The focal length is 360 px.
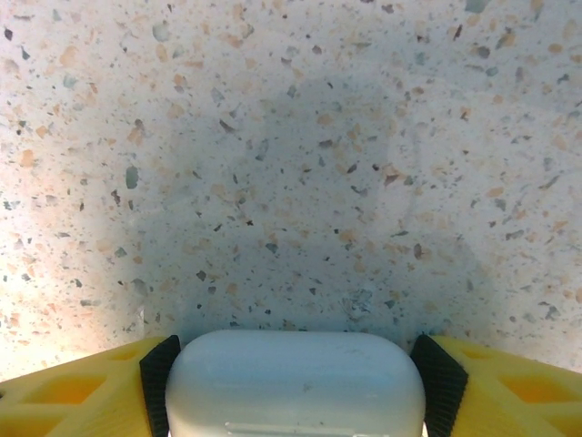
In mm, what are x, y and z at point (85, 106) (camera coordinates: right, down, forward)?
(-49, -27, 83)

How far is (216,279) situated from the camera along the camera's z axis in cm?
9.1

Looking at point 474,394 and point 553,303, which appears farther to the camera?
point 553,303

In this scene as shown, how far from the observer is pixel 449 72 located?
0.076m

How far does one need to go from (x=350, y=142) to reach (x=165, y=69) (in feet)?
0.148

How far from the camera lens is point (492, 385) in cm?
6.4

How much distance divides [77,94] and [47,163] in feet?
0.062

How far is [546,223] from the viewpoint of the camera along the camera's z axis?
0.267 feet

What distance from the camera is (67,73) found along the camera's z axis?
8.2cm

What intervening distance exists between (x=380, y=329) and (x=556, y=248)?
4.6 centimetres

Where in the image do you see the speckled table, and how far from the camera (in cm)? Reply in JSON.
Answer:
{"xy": [291, 137], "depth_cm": 8.1}

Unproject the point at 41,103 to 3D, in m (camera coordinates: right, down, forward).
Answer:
(-0.060, -0.028, 0.084)

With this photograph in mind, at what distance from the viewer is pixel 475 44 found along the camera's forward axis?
0.074 meters

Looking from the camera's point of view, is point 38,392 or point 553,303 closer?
point 38,392

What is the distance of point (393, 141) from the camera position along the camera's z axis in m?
0.080

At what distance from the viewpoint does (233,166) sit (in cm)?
8.4

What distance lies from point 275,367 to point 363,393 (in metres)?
0.019
